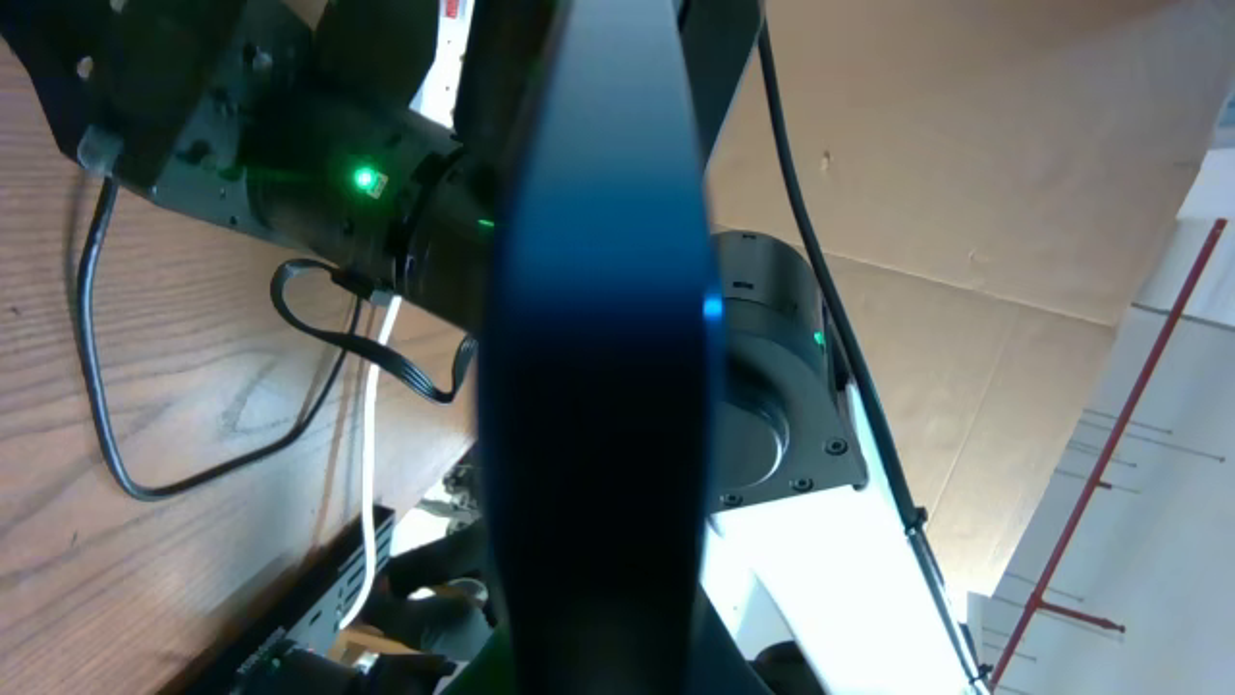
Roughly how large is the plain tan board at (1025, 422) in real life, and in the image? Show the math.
Real size ≈ 39.9 cm
Opposite edges: (957, 584), (1069, 319)
Size in the image = √((1069 − 957)² + (584 − 319)²) = 288 px
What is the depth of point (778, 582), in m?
0.211
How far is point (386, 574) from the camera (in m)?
0.628
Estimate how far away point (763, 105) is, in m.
0.787
